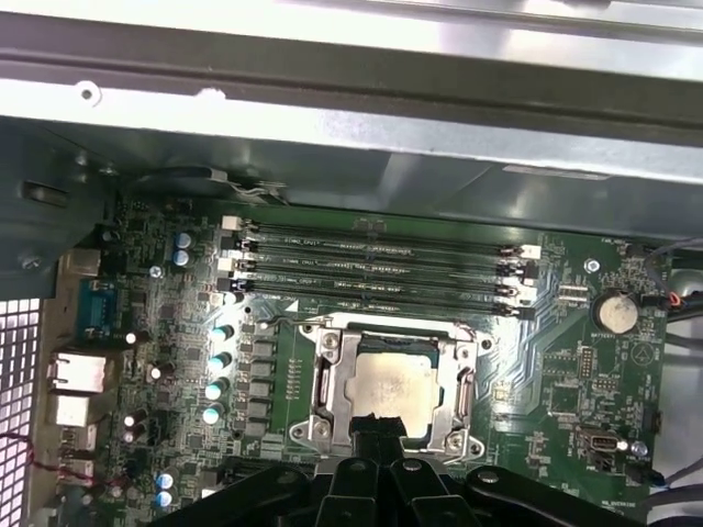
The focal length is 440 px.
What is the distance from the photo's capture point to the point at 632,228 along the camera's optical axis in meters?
0.204

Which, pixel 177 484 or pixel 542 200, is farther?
pixel 177 484

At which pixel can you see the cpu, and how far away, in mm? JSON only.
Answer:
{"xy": [390, 384], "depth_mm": 223}

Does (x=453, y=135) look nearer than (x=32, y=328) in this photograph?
Yes

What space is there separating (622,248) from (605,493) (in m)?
0.133

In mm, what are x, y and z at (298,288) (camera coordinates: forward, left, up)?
(231, 28, -10)

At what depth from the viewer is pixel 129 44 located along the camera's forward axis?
80 mm

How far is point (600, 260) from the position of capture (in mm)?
232

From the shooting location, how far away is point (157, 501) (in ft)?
0.733

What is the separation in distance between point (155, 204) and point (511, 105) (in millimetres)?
203

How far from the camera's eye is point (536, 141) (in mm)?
81

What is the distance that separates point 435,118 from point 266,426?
0.636ft

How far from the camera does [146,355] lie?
0.231 metres

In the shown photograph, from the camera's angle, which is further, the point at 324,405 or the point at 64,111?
the point at 324,405

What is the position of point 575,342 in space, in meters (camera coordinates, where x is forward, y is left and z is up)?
(0.232, -0.120, -0.039)

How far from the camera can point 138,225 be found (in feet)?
0.760

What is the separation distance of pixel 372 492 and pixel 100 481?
0.190 metres

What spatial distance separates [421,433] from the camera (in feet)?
0.734
